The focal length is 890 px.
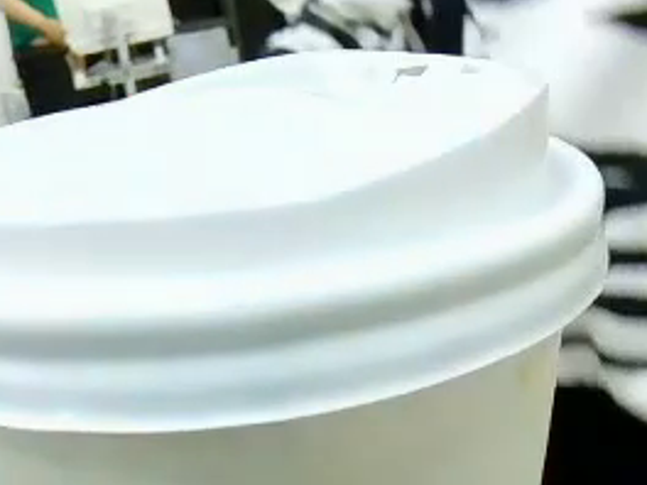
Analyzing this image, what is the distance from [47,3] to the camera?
398.7 cm

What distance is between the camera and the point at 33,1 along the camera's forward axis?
3936 millimetres

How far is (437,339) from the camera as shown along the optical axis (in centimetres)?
7.0

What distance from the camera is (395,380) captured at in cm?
6.8

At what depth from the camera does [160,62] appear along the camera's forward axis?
513.5 cm

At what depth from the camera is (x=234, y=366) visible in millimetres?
65

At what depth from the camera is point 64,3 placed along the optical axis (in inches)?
176.19

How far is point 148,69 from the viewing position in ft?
16.628

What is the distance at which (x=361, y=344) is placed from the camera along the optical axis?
6.8cm
